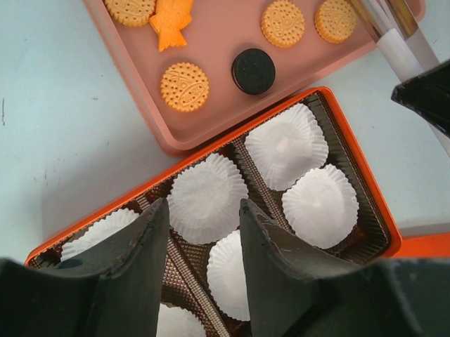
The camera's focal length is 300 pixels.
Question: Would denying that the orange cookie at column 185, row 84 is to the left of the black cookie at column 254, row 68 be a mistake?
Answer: yes

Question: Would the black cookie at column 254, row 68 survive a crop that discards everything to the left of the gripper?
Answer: yes

